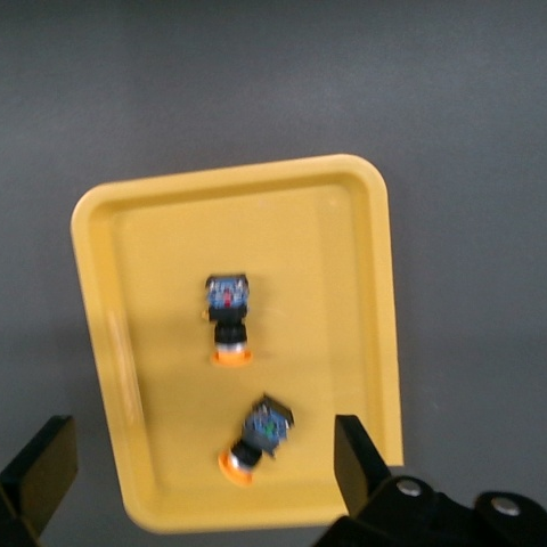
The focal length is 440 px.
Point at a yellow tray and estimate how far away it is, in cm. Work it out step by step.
Location: (302, 225)
Edges: (97, 367), (395, 331)
Size in the image = sqrt((395 - 97)^2 + (367 - 331)^2) = 300 px
Physical size ≈ 26.3 cm
Distance = focal length * physical size / size in the image = 440 * 26.3 / 300 = 38.6 cm
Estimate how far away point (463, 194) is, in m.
0.38
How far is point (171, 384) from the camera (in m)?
0.43
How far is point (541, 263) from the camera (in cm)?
38.1
